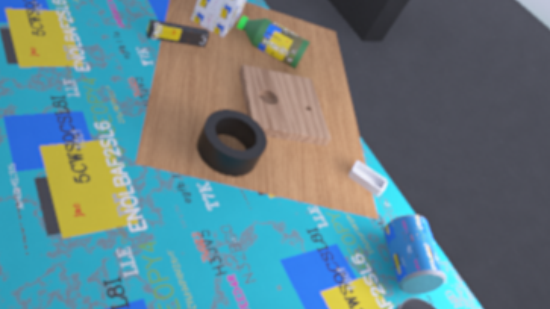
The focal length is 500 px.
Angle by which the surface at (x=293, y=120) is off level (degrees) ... 0
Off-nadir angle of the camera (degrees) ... 48
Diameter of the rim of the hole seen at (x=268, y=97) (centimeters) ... 4.2
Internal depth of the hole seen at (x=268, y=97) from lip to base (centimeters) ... 1.6
